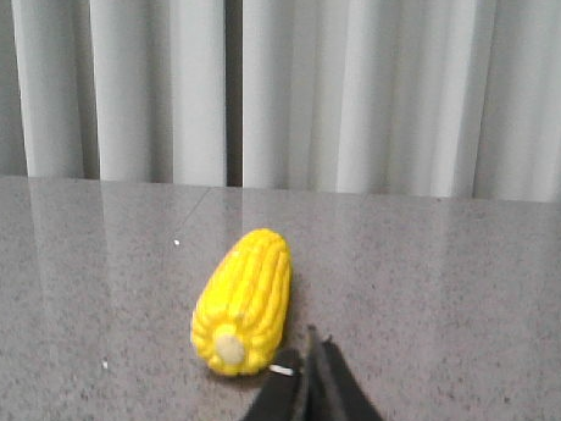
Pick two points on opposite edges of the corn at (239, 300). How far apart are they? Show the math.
Physical span ≈ 5.1 cm
Edges: (201, 294), (285, 309)
Span in the image = √((285 - 201)² + (309 - 294)²) = 85 px
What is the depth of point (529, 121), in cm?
69.8
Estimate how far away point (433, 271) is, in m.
0.492
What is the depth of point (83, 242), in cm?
52.5
